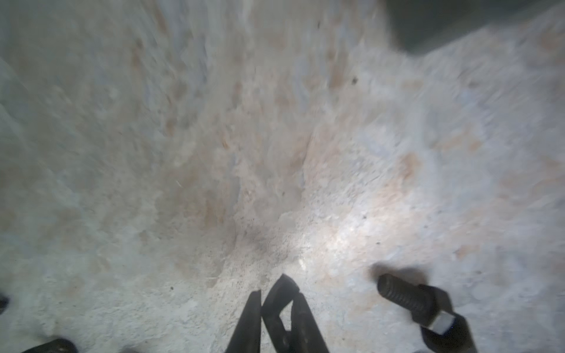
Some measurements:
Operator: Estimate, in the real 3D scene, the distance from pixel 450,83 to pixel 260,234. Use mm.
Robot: 121 mm
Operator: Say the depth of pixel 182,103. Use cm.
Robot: 10.2 cm
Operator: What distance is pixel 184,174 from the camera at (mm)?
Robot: 111 mm
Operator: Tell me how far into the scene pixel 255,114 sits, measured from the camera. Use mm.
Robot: 102 mm
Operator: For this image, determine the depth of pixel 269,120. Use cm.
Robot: 10.3 cm
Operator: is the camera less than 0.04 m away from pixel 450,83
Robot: No
